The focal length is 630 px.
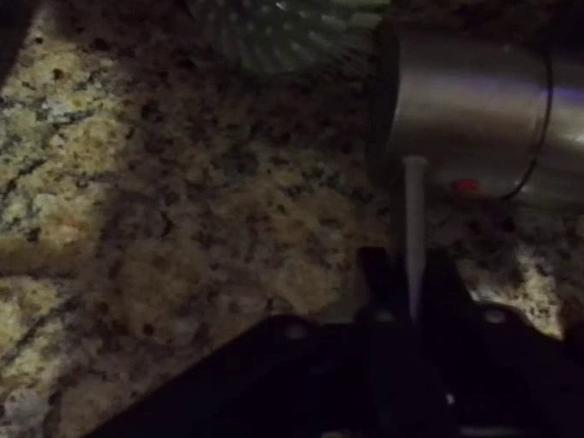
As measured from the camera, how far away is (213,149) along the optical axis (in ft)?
0.733

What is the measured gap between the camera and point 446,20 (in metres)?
0.230

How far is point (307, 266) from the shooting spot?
207mm

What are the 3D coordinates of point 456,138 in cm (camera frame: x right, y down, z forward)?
(4.3, -2.1, 16.4)

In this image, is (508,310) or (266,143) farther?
(266,143)

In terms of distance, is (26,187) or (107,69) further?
(107,69)

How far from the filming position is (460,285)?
0.145 meters

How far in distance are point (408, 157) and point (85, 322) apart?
0.106 m

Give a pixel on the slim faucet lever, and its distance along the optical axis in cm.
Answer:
[415, 217], 15.7 cm

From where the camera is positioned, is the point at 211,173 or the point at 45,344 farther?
the point at 211,173

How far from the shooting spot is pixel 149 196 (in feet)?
0.690

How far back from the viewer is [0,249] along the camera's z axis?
193 millimetres

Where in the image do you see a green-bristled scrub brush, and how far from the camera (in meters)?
[277,0], 0.179 meters

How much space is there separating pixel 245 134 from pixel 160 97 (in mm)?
34

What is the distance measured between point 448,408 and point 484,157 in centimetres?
9.0

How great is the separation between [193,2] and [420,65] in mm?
76

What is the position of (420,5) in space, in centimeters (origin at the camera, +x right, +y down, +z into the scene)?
(4.6, -7.7, 22.5)

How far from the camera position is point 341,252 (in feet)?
0.694

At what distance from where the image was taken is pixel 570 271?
22.1 centimetres
